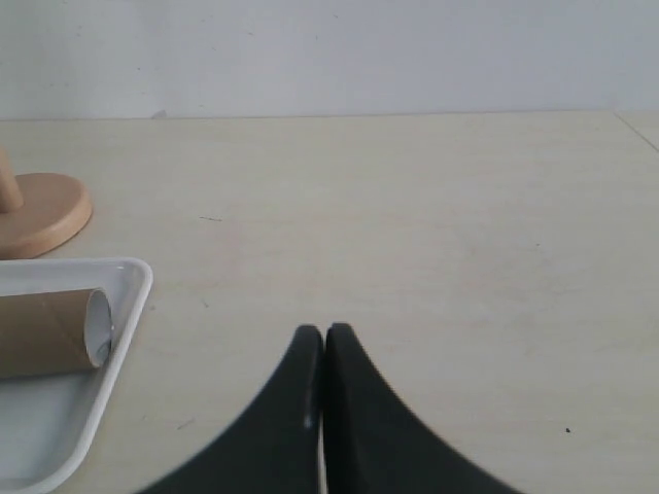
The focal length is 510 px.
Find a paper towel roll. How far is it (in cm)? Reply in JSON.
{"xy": [58, 331], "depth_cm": 30.7}
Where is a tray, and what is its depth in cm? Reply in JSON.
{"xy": [51, 416], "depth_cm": 31.0}
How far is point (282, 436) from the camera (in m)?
0.072
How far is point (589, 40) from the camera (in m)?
0.620
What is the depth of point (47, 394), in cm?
32.3
